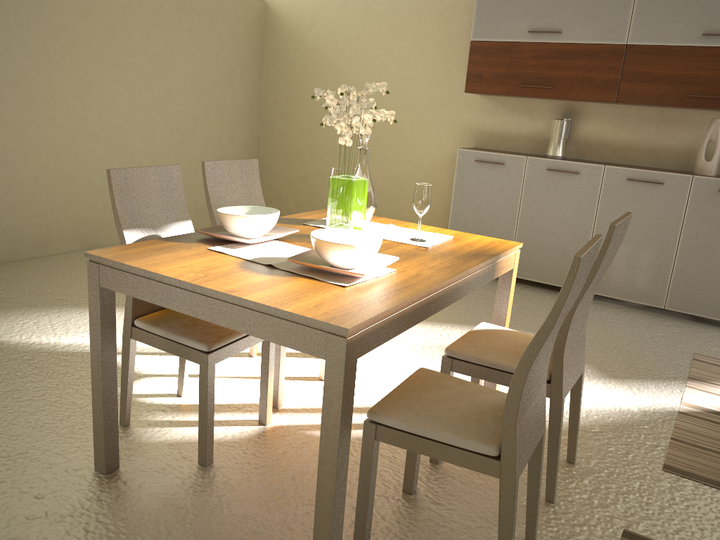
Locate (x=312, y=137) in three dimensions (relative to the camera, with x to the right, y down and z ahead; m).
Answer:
(-0.47, -1.33, 6.23)

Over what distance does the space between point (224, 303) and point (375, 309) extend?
16.5 inches

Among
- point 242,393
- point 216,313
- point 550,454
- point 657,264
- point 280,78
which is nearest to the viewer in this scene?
point 216,313

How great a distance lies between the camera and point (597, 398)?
309 cm

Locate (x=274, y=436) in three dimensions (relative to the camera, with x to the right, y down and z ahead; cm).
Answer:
(-34, 67, 250)

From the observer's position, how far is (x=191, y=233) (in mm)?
2366

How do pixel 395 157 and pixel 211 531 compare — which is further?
pixel 395 157

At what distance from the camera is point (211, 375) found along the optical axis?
2.19 m

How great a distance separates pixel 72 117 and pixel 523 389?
4.30m

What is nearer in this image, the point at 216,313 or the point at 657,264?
the point at 216,313

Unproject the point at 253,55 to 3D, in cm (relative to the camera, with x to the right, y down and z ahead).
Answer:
(-106, -214, 622)

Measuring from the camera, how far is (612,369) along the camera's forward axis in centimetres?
346

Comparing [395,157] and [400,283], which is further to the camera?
[395,157]

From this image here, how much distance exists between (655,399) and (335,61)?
422 centimetres

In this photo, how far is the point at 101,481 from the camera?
2.13 m

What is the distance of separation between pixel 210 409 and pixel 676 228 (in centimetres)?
359

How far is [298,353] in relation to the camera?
10.9 feet

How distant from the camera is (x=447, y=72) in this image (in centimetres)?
539

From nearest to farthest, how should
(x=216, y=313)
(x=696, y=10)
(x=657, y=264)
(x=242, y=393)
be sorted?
(x=216, y=313) < (x=242, y=393) < (x=696, y=10) < (x=657, y=264)

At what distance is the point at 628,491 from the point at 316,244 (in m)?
1.50

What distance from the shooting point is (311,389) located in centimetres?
293

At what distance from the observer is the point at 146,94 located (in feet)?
17.1

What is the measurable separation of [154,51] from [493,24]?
2.77 metres
